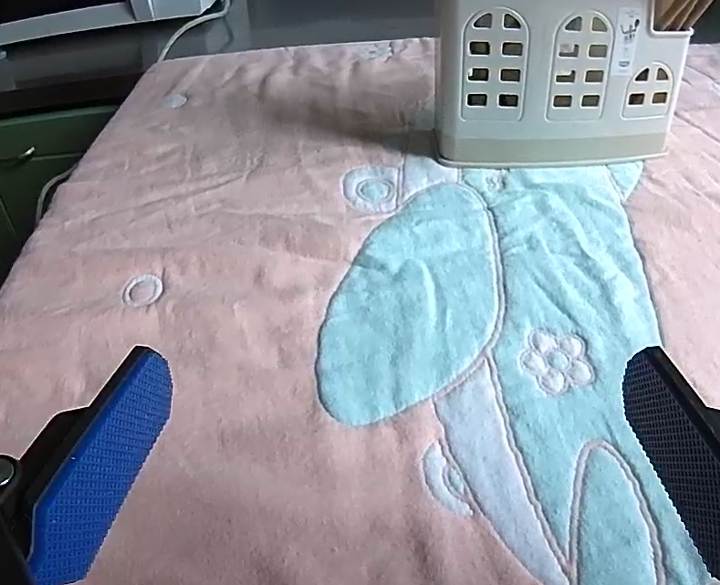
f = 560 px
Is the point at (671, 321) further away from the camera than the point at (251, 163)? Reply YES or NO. NO.
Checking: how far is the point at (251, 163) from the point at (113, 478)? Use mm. About 357 mm.
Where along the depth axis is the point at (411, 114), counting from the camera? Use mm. About 462 mm.
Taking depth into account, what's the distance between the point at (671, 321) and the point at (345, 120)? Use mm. About 307 mm.
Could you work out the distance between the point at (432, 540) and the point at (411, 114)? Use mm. About 356 mm.
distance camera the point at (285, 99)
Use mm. About 495 mm.
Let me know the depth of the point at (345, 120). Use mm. About 459 mm.
